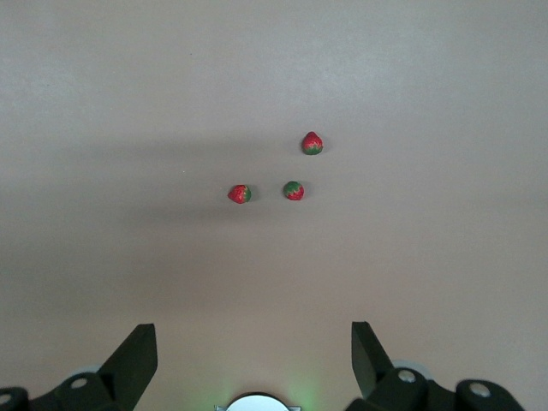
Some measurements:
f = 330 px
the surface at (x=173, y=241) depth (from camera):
61.4 cm.
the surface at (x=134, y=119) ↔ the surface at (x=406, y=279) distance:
56.7 cm.
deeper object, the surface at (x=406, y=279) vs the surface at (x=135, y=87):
The surface at (x=406, y=279).
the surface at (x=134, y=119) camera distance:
54.6 cm.
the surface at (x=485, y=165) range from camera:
56.1 cm.
